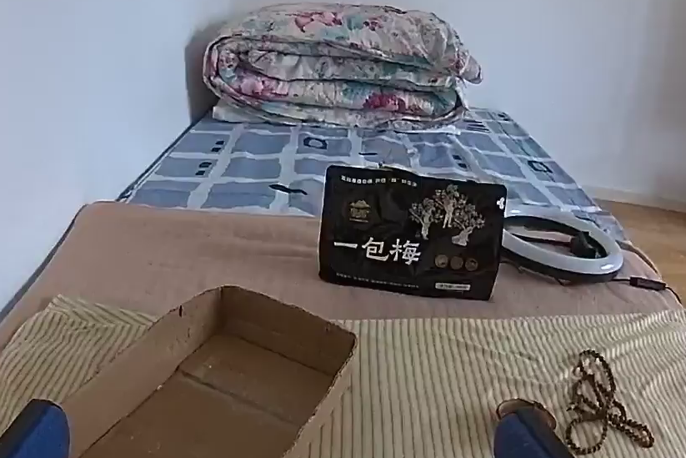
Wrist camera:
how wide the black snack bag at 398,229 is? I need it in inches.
6.0 inches
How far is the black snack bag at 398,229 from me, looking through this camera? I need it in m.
0.641 meters
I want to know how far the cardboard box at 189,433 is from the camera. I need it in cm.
44.1 centimeters
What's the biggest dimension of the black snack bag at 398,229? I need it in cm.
23.4 centimeters
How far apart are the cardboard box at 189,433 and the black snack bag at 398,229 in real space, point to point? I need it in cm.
36.3 centimeters
